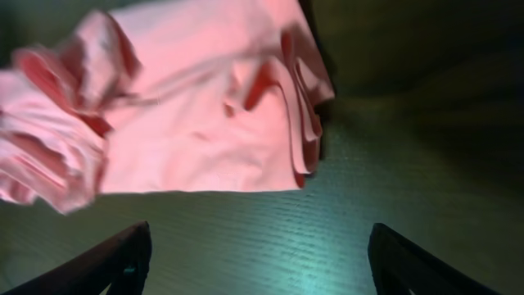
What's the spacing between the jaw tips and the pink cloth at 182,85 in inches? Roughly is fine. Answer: 6 inches
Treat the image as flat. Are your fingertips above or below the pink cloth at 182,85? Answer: below
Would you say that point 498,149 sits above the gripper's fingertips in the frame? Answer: yes
